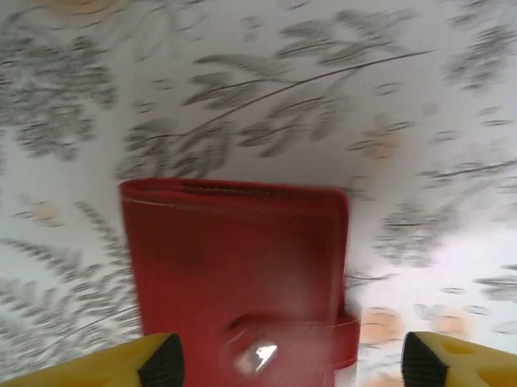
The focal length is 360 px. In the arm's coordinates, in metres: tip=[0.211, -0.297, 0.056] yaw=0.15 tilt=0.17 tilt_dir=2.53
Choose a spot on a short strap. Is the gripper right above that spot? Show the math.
Short strap: pixel (301, 332)
Where the gripper would land: (301, 298)
Gap right in the image ~ 0.000 m
Gap up in the image ~ -0.014 m
Image right, in the arm's axes = (cos(yaw), sin(yaw)) = (cos(0.15), sin(0.15)) = (0.989, 0.149)
Image up, in the arm's axes = (-sin(yaw), cos(yaw)) = (-0.149, 0.989)
Move = gap right * image right + gap up * image up = 0.000 * (0.989, 0.149) + (-0.014) * (-0.149, 0.989) = (0.002, -0.014) m
New position = tip + move = (0.211, -0.297) + (0.002, -0.014) = (0.213, -0.311) m
Length of the move = sqrt(0.002**2 + (-0.014)**2) = 0.014 m
Lined up (within 0.02 m)? 0.014 < 0.02, so yes
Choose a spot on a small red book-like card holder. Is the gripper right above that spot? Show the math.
Small red book-like card holder: pixel (236, 272)
Where the gripper would land: (301, 298)
Gap right in the image ~ -0.021 m
Gap up in the image ~ 0.008 m
Image right, in the arm's axes = (cos(yaw), sin(yaw)) = (cos(0.15), sin(0.15)) = (0.989, 0.149)
Image up, in the arm's axes = (-sin(yaw), cos(yaw)) = (-0.149, 0.989)
Move = gap right * image right + gap up * image up = -0.021 * (0.989, 0.149) + 0.008 * (-0.149, 0.989) = (-0.022, 0.005) m
New position = tip + move = (0.211, -0.297) + (-0.022, 0.005) = (0.189, -0.292) m
Length of the move = sqrt((-0.022)**2 + 0.005**2) = 0.023 m
Lined up (within 0.02 m)? 0.023 >= 0.02, so no
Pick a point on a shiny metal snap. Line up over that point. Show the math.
Shiny metal snap: pixel (255, 355)
Where the gripper would land: (301, 298)
Gap right in the image ~ -0.017 m
Gap up in the image ~ -0.025 m
Image right, in the arm's axes = (cos(yaw), sin(yaw)) = (cos(0.15), sin(0.15)) = (0.989, 0.149)
Image up, in the arm's axes = (-sin(yaw), cos(yaw)) = (-0.149, 0.989)
Move = gap right * image right + gap up * image up = -0.017 * (0.989, 0.149) + (-0.025) * (-0.149, 0.989) = (-0.013, -0.027) m
New position = tip + move = (0.211, -0.297) + (-0.013, -0.027) = (0.198, -0.324) m
Length of the move = sqrt((-0.013)**2 + (-0.027)**2) = 0.030 m
Lined up before the move (within 0.02 m)? 0.030 >= 0.02, so no
